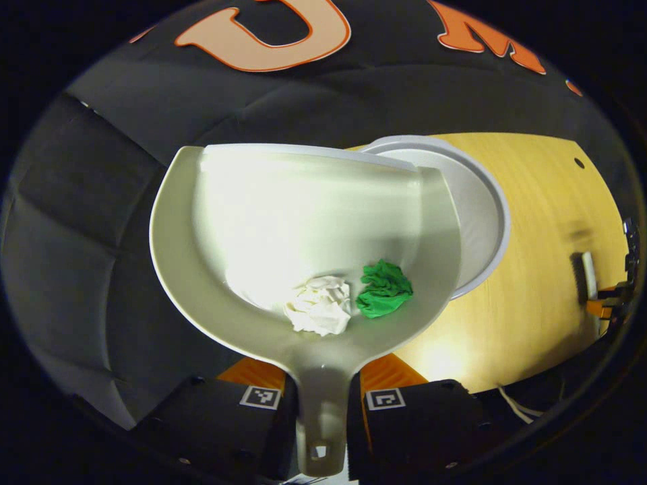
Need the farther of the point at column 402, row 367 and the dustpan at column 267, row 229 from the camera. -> The dustpan at column 267, row 229
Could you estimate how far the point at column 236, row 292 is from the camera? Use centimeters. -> About 13.8 cm
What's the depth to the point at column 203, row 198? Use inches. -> About 5.5 in
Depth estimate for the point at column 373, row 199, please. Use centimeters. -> About 15.6 cm
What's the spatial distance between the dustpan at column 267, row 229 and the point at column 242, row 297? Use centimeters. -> About 5.7 cm
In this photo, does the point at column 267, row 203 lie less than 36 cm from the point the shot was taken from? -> Yes
